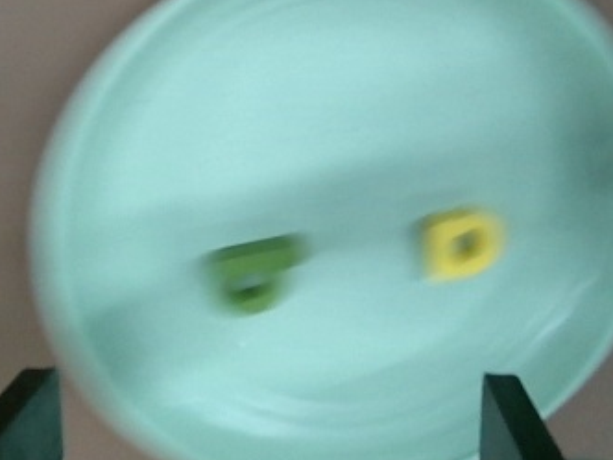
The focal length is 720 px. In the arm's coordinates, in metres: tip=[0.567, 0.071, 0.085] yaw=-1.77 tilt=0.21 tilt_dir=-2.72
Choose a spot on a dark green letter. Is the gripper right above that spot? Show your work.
Dark green letter: at (253, 274)
Spot straight below the gripper: (259, 234)
Offset right in the image: about -0.002 m
Offset up in the image: about -0.014 m
Image right, in the arm's axes = (cos(yaw), sin(yaw)) = (cos(-1.77), sin(-1.77)) = (-0.198, -0.980)
Image up, in the arm's axes = (-sin(yaw), cos(yaw)) = (0.980, -0.198)
Move = offset right * image right + offset up * image up = -0.002 * (-0.198, -0.980) + (-0.014) * (0.980, -0.198) = (-0.013, 0.005) m
New position = tip + move = (0.567, 0.071) + (-0.013, 0.005) = (0.554, 0.076) m
Distance to move = sqrt((-0.013)^2 + 0.005^2) = 0.014 m
Lined up (within 0.02 m)? 0.014 < 0.02, so yes
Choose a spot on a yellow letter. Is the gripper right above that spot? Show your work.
Yellow letter: at (458, 242)
Spot straight below the gripper: (259, 234)
Offset right in the image: about 0.071 m
Offset up in the image: about -0.008 m
Image right, in the arm's axes = (cos(yaw), sin(yaw)) = (cos(-1.77), sin(-1.77)) = (-0.198, -0.980)
Image up, in the arm's axes = (-sin(yaw), cos(yaw)) = (0.980, -0.198)
Move = offset right * image right + offset up * image up = 0.071 * (-0.198, -0.980) + (-0.008) * (0.980, -0.198) = (-0.022, -0.068) m
New position = tip + move = (0.567, 0.071) + (-0.022, -0.068) = (0.545, 0.003) m
Distance to move = sqrt((-0.022)^2 + (-0.068)^2) = 0.071 m
Lined up (within 0.02 m)? 0.071 >= 0.02, so no
